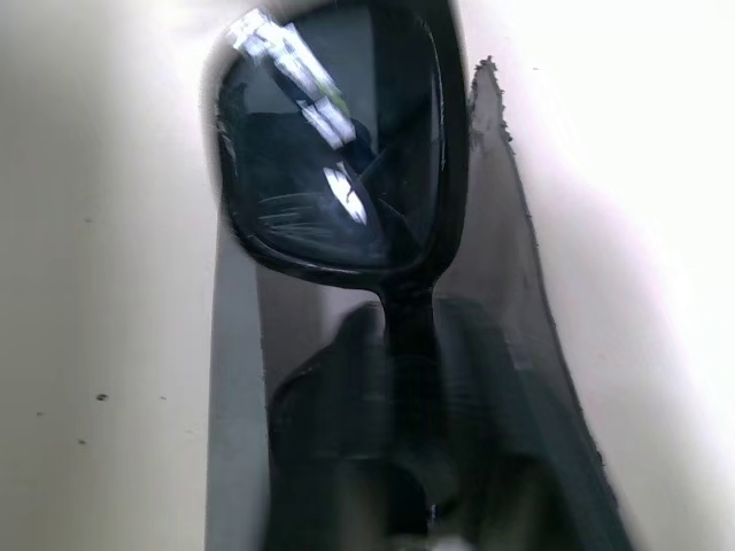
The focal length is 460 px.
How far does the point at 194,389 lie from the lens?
142 mm

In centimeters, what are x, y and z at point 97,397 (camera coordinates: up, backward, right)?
(-4.0, -14.4, -8.5)

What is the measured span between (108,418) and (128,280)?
0.155 feet

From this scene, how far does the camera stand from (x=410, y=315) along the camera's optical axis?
0.293ft

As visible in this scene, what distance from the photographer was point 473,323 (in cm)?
8.0

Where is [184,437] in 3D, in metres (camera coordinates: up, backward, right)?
(-0.050, -0.138, -0.054)

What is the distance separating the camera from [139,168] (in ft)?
0.586

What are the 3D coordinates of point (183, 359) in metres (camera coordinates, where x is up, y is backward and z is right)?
(-0.028, -0.146, -0.058)

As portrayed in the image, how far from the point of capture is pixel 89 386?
145 mm

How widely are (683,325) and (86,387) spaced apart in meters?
0.203

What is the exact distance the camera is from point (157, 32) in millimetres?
212

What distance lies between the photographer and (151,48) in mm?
207

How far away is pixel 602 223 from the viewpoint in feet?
0.563

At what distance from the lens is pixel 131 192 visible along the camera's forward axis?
174mm
